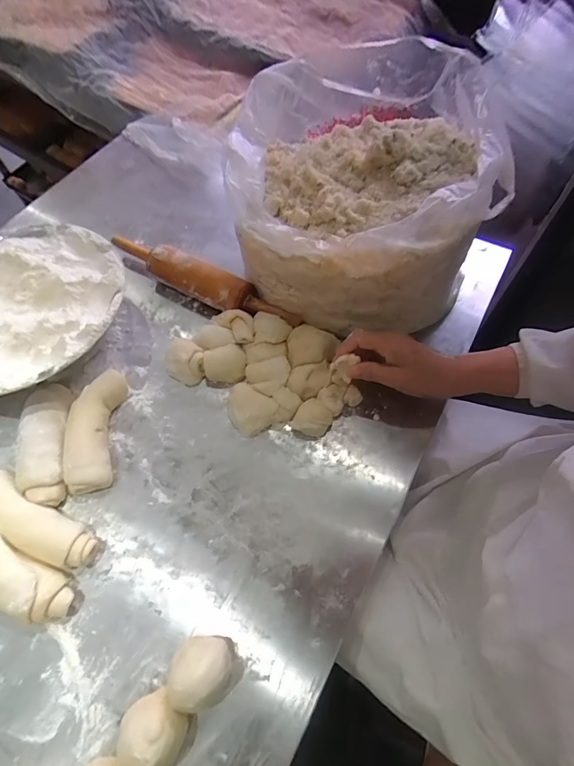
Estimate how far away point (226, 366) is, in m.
0.515
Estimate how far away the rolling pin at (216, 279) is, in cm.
58.6
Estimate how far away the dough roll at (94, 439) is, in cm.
48.4
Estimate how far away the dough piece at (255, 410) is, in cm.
49.7
